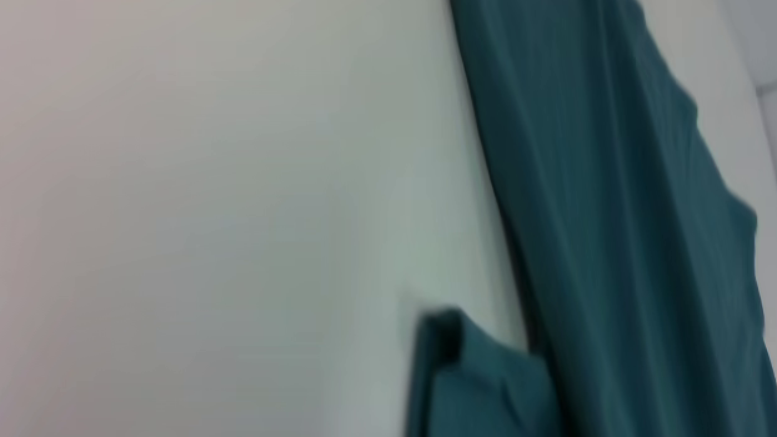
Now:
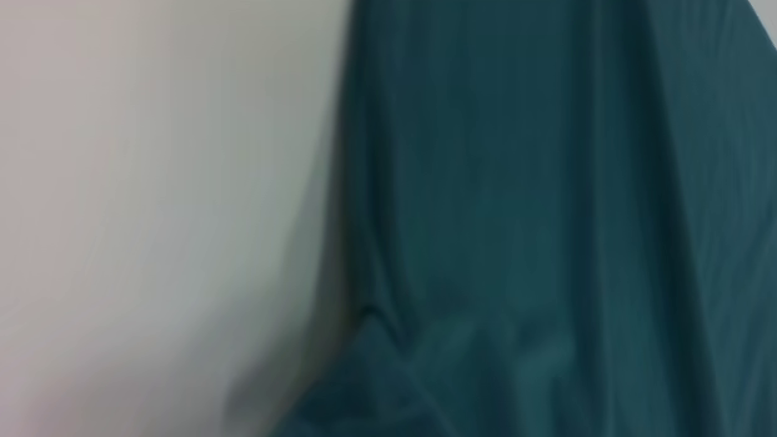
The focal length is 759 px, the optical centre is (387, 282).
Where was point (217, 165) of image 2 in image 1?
[344, 165]
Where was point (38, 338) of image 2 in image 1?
[183, 312]
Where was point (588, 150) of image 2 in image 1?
[622, 237]
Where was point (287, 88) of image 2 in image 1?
[398, 106]
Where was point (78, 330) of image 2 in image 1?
[222, 311]
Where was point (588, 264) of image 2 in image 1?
[634, 347]
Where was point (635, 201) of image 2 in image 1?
[656, 296]
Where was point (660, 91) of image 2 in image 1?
[669, 195]
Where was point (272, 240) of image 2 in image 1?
[391, 257]
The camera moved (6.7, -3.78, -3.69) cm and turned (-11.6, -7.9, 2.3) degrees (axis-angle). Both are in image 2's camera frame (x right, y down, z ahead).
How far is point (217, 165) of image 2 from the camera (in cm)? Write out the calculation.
Match in image 1: (344, 165)
Lens distortion: small
With the camera's turn undone = (344, 165) rotated by (11.6, 7.9, -2.3) degrees = (442, 0)
Shift in x = 442 − 217 = 225 px
Pixels from centre = 442 − 387 = 55 px
Depth = (focal length × move right − pixels from centre × move ahead) ÷ shift = (759 × 6.7 − 55 × (-3.69)) ÷ 225 = (5085.3 − (-202.95)) ÷ 225 = 5288.25 ÷ 225 = 23.5 cm
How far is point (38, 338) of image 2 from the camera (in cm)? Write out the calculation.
Match in image 1: (183, 312)
Lens distortion: small
With the camera's turn undone = (183, 312) rotated by (11.6, 7.9, -2.3) degrees = (289, 164)
Shift in x = 289 − 38 = 251 px
Pixels from centre = 289 − 387 = -98 px
Depth = (focal length × move right − pixels from centre × move ahead) ÷ shift = (759 × 6.7 − (-98) × (-3.69)) ÷ 251 = (5085.3 − 361.62) ÷ 251 = 4723.68 ÷ 251 = 18.8 cm
